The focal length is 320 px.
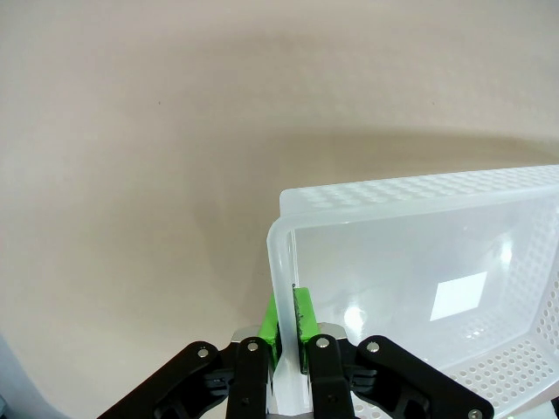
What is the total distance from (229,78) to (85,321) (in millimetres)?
273

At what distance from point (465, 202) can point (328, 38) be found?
127 millimetres

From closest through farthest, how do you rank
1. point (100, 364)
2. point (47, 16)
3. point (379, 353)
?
1. point (379, 353)
2. point (47, 16)
3. point (100, 364)

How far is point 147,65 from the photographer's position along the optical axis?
7.22 inches

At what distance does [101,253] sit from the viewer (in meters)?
0.240

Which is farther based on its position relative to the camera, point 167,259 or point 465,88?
point 167,259

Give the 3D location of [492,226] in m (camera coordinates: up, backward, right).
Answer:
(-0.009, -0.196, 0.157)

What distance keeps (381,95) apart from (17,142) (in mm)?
296

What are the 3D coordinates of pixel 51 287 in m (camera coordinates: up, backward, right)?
(-0.075, -0.259, -0.232)

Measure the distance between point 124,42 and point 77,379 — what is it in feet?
1.289

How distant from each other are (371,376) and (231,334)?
18.7cm

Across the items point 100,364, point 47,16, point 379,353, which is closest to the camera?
point 379,353

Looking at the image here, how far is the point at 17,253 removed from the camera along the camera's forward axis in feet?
0.814

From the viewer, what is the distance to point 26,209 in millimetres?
229

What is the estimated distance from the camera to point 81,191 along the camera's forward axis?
220 mm

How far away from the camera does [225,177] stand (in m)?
0.209

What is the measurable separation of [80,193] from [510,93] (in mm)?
339

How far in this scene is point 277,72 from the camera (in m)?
0.183

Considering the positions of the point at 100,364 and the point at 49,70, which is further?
the point at 100,364

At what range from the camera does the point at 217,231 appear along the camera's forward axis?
22.4 cm

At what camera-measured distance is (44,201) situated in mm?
225

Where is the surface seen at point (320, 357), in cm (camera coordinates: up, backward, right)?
(-4.6, -9.4, 1.3)

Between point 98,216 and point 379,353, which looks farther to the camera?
point 98,216
